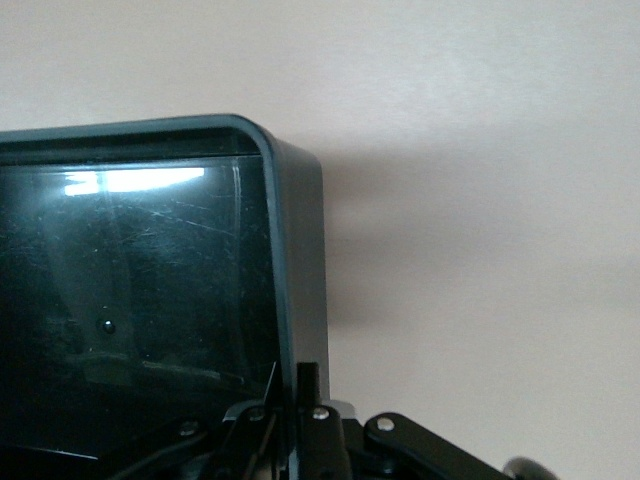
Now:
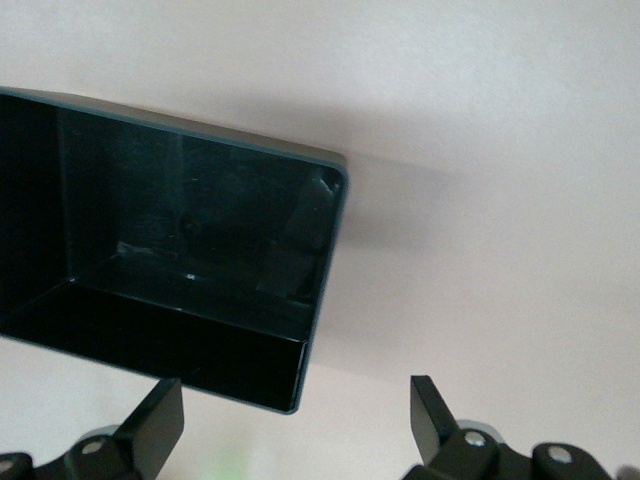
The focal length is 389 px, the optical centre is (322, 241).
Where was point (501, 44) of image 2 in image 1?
out of view
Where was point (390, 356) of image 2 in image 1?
[526, 437]
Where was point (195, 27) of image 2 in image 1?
[147, 37]
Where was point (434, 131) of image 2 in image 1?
[521, 88]
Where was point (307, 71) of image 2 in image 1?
[314, 53]
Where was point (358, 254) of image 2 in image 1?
[445, 298]
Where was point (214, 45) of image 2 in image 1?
[177, 54]
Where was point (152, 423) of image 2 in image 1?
on the gripper
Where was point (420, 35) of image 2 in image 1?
out of view
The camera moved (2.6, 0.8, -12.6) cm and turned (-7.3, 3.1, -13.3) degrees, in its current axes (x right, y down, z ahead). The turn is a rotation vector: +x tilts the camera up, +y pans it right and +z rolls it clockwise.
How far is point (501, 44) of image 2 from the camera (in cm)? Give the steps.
In image 1: out of view, so can't triangulate
Depth ≈ 31.8 cm
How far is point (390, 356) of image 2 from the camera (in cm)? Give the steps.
In image 1: (526, 437)
Lens distortion: small
With the camera's turn undone = (526, 437) rotated by (7.3, -3.1, 13.3) degrees = (449, 410)
Disparity in x = 449 − 390 = 59 px
Pixels from centre = 449 − 322 = 127 px
Depth = (focal length × move right − pixels from centre × move ahead) / disparity = (389 × 2.6 − 127 × (-12.6)) / 59 = (1011.4 − (-1600.2)) / 59 = 2611.6 / 59 = 44.3 cm
